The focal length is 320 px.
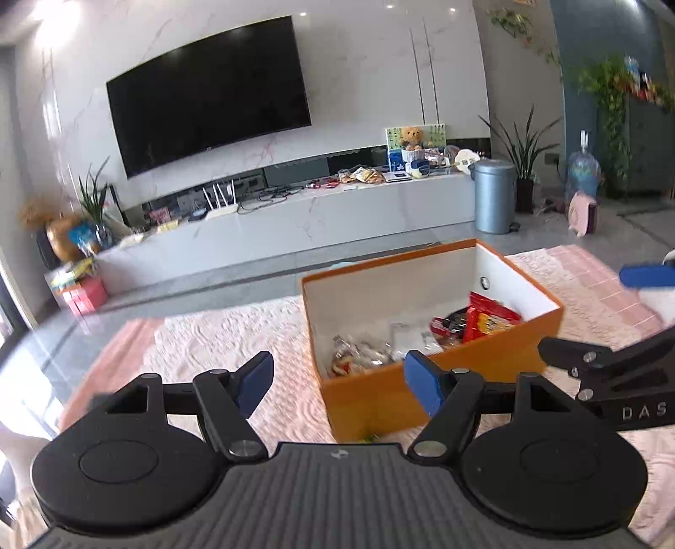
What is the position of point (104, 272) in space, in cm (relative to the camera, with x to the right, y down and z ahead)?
(-153.3, -7.1, 163.5)

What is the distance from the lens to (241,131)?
60.91 inches

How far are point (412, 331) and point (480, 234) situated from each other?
1.41m

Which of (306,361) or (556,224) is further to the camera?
(556,224)

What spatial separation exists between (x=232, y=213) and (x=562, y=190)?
2457mm

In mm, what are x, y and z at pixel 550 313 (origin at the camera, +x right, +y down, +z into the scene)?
(233, 33, 292)

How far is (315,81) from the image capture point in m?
1.52

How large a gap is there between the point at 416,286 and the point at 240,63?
1.60 metres

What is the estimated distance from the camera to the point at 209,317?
605 millimetres

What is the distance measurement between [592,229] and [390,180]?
50.14 inches

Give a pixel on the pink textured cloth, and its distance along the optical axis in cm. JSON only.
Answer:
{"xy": [220, 338], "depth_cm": 54.1}

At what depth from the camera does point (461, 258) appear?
480 millimetres

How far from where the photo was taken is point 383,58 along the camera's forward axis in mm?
1485

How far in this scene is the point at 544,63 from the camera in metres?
1.51

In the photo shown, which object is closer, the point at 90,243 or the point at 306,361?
the point at 306,361

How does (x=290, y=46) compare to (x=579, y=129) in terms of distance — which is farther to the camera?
(x=579, y=129)

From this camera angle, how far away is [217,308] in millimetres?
1426

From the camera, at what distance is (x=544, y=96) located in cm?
165.3
